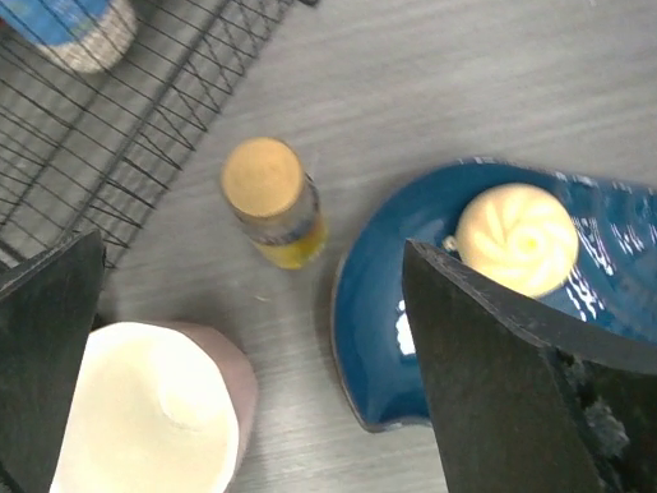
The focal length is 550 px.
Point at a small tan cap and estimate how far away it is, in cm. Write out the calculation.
Location: (263, 175)
Opposite edges: (233, 207), (290, 150)
Span in pixels = √((290 − 233)² + (207 − 150)²) = 81 px
Real span ≈ 2.8 cm
Distance = focal length × real span ÷ span in pixels = 550 × 2.8 ÷ 81 = 19.0 cm
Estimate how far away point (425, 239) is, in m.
0.305
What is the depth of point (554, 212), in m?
0.276
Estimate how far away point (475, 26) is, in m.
0.348
